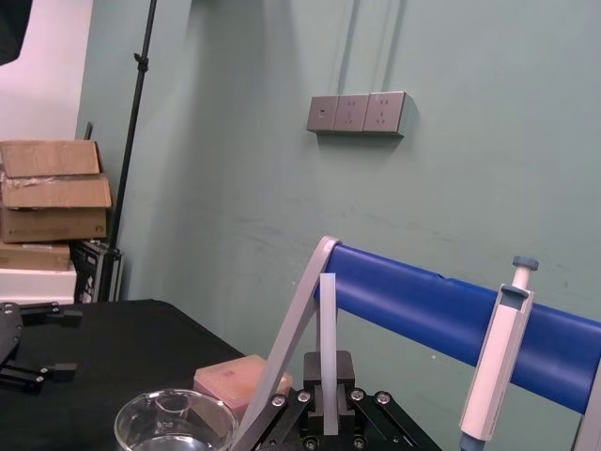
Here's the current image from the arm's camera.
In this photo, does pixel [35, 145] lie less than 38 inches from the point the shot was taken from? No
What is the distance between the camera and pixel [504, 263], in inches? 25.7 inches
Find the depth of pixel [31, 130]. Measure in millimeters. 2224 millimeters
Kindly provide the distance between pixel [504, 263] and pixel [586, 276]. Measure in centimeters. 11.8 centimeters
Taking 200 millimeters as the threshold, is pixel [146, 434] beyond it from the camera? Yes
